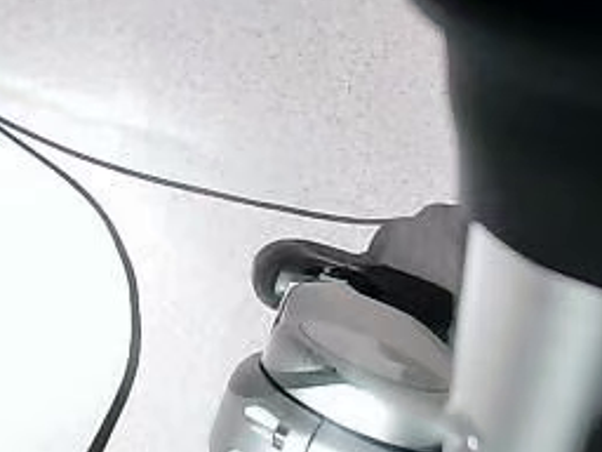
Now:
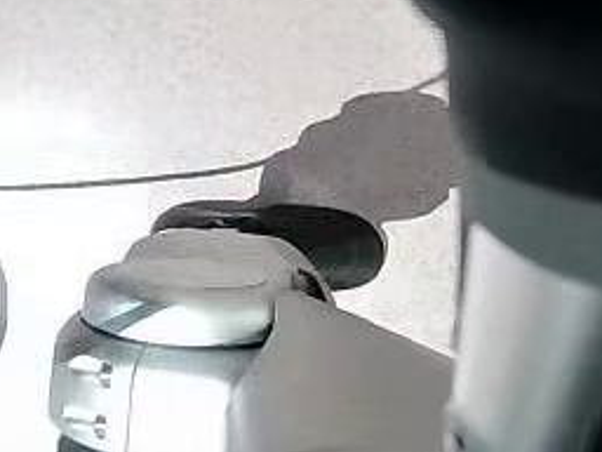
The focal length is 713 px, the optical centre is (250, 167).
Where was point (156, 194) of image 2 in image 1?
[272, 221]
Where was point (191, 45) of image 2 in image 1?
[346, 88]
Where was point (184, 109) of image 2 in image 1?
[322, 147]
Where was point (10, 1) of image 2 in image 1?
[187, 2]
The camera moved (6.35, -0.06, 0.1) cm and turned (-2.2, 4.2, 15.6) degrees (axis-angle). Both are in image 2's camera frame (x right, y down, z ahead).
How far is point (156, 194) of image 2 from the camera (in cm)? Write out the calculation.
Same point in image 1: (272, 221)
Lens distortion: small
Corrected for the turn = (272, 221) rotated by (2.2, -4.2, -15.6) degrees = (230, 193)
Shift in x = 230 - 156 = 74 px
Pixels from centre = 230 - 250 = -20 px
Depth = (focal length × move right - pixels from centre × move ahead) / shift = (713 × 6.35 - (-20) × 0.1) / 74 = (4527.55 - (-2)) / 74 = 4529.55 / 74 = 61.2 cm
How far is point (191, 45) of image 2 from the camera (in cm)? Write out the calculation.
Same point in image 1: (346, 88)
Lens distortion: small
Corrected for the turn = (346, 88) rotated by (2.2, -4.2, -15.6) degrees = (266, 45)
Shift in x = 266 - 191 = 75 px
Pixels from centre = 266 - 250 = 16 px
Depth = (focal length × move right - pixels from centre × move ahead) / shift = (713 × 6.35 - 16 × 0.1) / 75 = (4527.55 - 1.6) / 75 = 4525.95 / 75 = 60.3 cm
